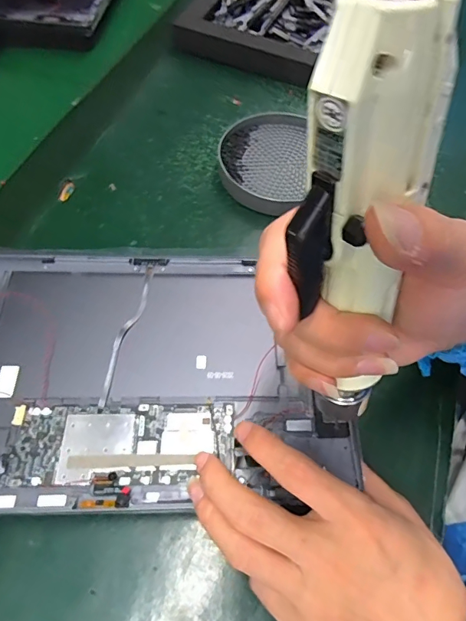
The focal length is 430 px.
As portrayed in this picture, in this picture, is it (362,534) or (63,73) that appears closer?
(362,534)

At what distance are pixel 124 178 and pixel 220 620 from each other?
0.333 metres

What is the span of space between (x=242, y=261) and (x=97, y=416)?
0.142 metres

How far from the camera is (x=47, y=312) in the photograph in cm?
29.3

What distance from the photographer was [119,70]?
46.5cm

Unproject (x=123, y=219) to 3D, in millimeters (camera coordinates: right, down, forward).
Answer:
(-90, -74, 366)

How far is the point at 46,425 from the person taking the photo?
25.0 cm

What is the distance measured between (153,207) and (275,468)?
0.823 ft

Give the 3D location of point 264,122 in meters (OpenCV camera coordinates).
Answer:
(0.030, -0.176, 0.417)

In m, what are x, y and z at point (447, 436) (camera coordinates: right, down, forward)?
(0.142, 0.084, 0.276)

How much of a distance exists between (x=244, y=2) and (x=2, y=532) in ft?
1.797

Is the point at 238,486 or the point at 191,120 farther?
the point at 191,120

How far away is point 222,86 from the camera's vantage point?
1.528 feet

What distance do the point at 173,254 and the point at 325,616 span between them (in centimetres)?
23.2

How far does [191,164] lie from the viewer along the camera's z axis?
405 millimetres

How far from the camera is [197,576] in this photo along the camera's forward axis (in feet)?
0.763

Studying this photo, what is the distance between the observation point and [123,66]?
0.468m

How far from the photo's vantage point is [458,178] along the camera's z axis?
395 mm

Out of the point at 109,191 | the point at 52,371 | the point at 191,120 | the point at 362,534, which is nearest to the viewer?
the point at 362,534

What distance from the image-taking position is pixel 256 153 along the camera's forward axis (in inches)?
15.82

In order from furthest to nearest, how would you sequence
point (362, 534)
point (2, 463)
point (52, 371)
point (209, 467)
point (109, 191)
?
point (109, 191) → point (52, 371) → point (2, 463) → point (209, 467) → point (362, 534)

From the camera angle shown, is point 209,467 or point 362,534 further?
point 209,467

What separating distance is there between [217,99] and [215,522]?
403mm
